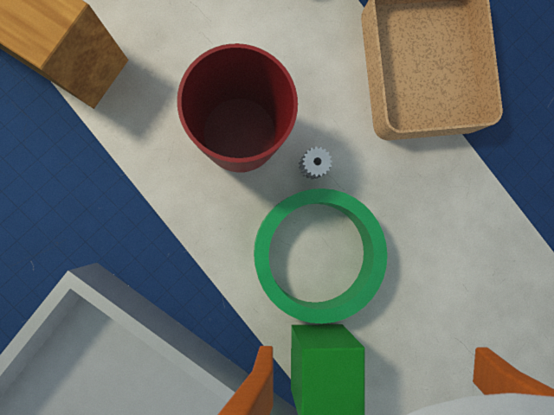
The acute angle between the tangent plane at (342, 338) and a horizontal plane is 90°.
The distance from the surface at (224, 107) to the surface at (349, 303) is 17.1 centimetres.
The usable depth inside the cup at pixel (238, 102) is 7.6 centimetres.
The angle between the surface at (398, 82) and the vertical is 90°.
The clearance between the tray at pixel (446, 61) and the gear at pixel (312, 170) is 4.6 centimetres.
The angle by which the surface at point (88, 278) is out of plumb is 0°.
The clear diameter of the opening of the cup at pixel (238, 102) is 6.3 centimetres.
